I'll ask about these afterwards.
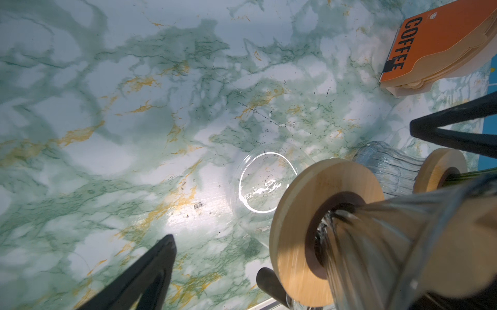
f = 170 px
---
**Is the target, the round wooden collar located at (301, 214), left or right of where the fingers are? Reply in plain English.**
Aligning the TCP with the round wooden collar located at (301, 214) requires a shift to the right.

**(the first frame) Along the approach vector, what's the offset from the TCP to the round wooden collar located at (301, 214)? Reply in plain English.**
Moving straight along its axis, the tool tip reaches the level of the round wooden collar located at (301, 214) after 18 millimetres.

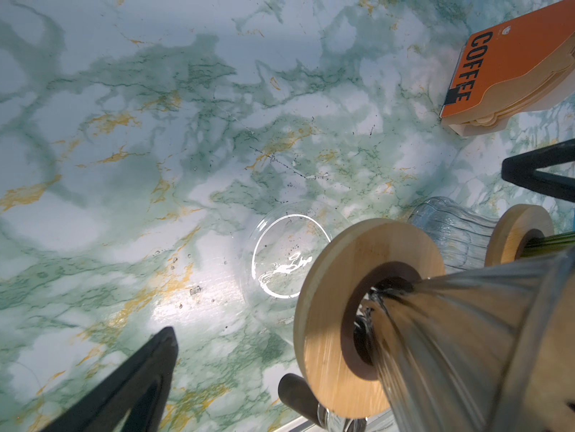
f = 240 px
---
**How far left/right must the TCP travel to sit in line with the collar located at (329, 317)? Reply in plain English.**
I need to move sideways to line up with the collar located at (329, 317), and the move is 18 millimetres right.

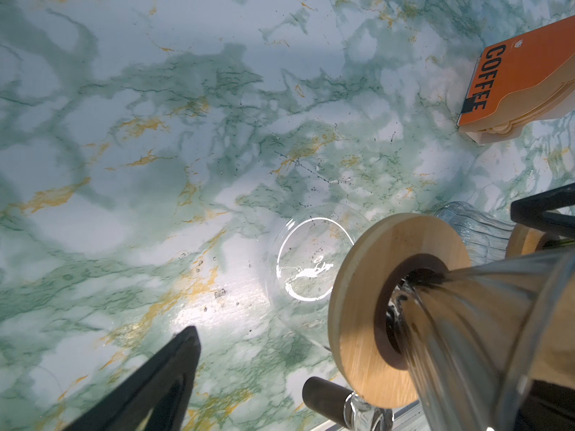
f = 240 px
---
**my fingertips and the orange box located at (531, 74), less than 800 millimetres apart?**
Yes

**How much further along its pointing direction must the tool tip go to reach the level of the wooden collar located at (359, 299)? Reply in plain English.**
For the fingertips to be even with the wooden collar located at (359, 299), the arm must advance 23 millimetres.

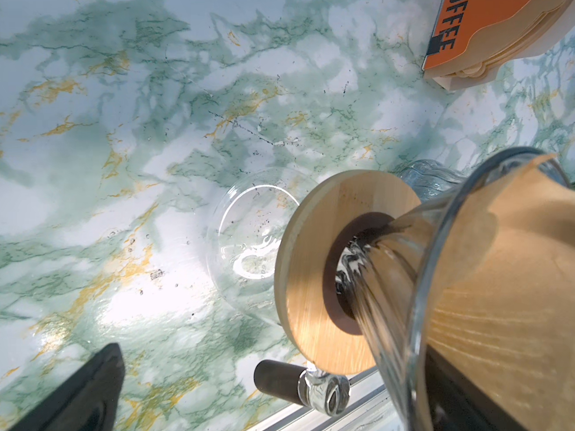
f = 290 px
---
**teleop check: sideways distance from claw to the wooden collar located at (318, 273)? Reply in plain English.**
With respect to the gripper tips, the lateral displacement of the wooden collar located at (318, 273) is 27 millimetres right.

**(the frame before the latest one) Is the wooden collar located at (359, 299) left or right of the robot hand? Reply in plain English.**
To line up with the wooden collar located at (359, 299), the gripper must shift right.

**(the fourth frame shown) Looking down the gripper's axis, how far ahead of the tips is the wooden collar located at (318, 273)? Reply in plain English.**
Projected onto the approach axis, the distance from the fingertips to the wooden collar located at (318, 273) comes to 46 millimetres.

